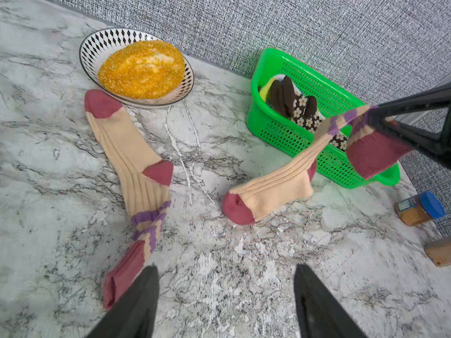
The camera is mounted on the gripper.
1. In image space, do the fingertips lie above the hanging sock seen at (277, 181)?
No.
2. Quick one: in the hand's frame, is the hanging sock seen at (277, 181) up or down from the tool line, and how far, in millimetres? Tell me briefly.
Go 98 mm down.
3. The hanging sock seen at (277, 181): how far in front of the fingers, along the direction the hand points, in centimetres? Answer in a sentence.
The axial distance from the jaws to the hanging sock seen at (277, 181) is 20.1 cm.
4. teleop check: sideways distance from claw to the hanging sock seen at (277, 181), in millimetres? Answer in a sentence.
Compared with the fingertips, the hanging sock seen at (277, 181) sits off to the side by 77 mm right.
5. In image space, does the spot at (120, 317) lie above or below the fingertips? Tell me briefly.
The spot at (120, 317) appears below the fingertips in the image.
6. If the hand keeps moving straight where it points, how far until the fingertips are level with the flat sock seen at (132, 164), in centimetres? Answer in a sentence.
The forward distance from the fingertips along the approach axis to the flat sock seen at (132, 164) is 23.0 cm.
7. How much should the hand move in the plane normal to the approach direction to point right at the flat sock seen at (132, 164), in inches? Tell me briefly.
Move the gripper 5.3 in left and 3.5 in down.
